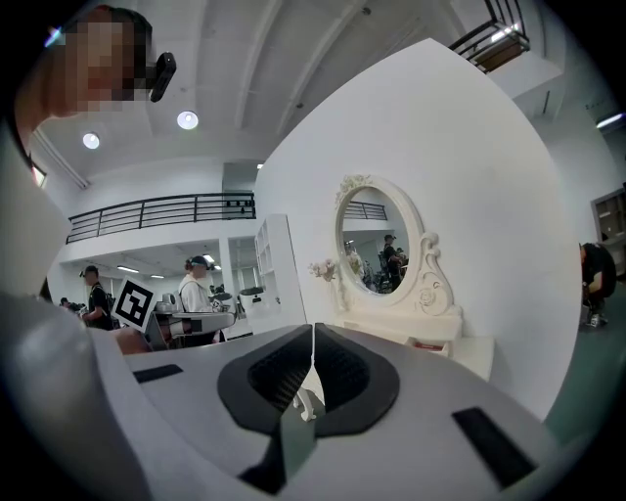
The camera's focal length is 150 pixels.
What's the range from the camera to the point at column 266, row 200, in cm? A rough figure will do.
249 centimetres

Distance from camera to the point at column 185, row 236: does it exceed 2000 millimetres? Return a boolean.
true

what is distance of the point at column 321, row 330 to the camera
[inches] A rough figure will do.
4 inches

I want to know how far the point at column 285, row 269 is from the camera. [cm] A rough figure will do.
158 centimetres

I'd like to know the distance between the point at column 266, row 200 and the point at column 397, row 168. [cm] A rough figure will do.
235 centimetres

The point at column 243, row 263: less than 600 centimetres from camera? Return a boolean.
true

